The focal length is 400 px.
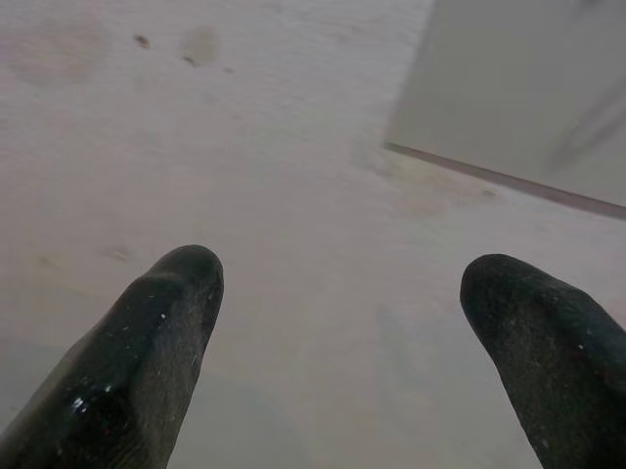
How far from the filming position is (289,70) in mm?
280

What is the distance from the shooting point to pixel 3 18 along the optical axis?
272 mm

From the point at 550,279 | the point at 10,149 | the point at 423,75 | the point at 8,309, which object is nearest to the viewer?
the point at 550,279

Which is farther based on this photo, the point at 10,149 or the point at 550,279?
the point at 10,149

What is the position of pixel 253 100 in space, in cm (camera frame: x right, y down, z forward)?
(-4.6, -9.8, 29.0)

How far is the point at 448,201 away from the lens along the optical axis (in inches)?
12.64

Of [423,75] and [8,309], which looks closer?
[423,75]

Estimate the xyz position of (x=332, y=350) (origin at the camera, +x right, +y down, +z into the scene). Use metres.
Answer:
(0.016, 0.119, 0.402)

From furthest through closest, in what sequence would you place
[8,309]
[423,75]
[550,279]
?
[8,309] > [423,75] > [550,279]

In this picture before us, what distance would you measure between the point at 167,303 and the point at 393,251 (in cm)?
29.1

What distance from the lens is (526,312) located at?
3.08 inches

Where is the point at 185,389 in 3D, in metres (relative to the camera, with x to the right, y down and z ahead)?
(-0.026, 0.032, 0.080)

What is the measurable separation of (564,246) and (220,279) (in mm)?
333

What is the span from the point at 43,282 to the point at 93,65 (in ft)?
0.723

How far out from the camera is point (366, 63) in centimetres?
27.5

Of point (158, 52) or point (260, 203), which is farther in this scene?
point (260, 203)

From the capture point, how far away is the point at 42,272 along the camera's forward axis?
37.5cm

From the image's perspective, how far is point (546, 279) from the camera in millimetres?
82

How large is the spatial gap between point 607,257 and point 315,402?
1.044ft

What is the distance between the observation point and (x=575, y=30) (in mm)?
255

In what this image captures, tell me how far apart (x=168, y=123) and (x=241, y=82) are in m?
0.066

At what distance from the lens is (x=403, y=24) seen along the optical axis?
0.262 m

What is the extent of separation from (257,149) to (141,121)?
0.091 metres
